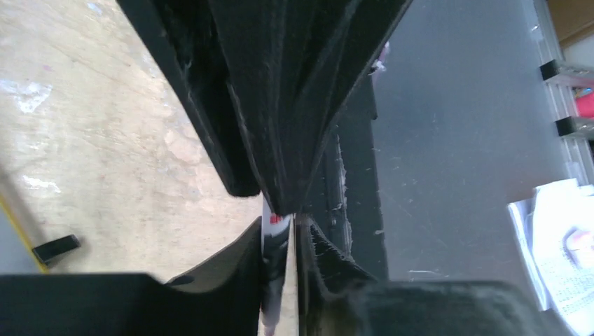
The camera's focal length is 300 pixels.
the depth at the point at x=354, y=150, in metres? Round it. 0.37
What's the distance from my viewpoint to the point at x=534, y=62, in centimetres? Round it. 57
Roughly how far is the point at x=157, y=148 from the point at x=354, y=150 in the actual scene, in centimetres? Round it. 22
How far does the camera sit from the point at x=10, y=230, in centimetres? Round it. 22
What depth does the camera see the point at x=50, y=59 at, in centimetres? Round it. 28
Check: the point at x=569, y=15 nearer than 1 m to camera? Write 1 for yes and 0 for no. 0
